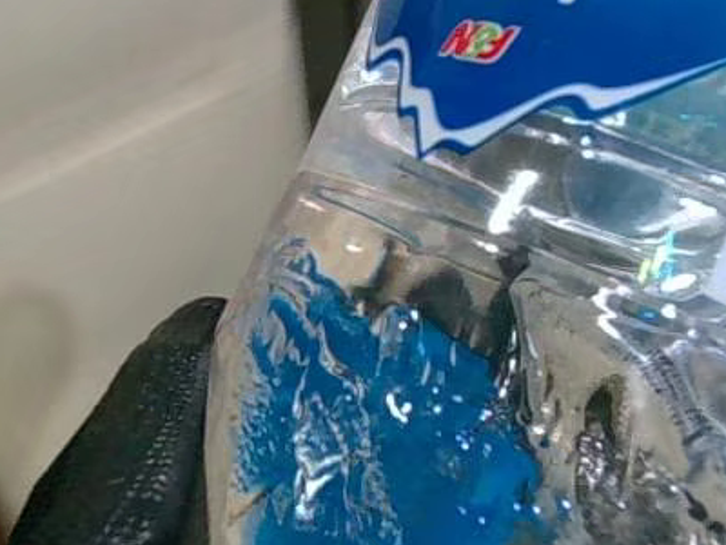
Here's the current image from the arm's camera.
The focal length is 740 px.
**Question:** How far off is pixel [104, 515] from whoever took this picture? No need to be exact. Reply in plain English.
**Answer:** Pixel [104, 515] has a depth from the camera of 6 cm.

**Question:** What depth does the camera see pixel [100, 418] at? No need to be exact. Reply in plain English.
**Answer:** From where the picture was taken, pixel [100, 418] is about 7 cm away.

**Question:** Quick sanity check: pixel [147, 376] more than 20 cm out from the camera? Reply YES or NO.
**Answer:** NO.

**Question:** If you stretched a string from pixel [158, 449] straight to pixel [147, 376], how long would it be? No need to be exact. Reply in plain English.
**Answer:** The estimated distance from pixel [147, 376] to pixel [158, 449] is 1 cm.

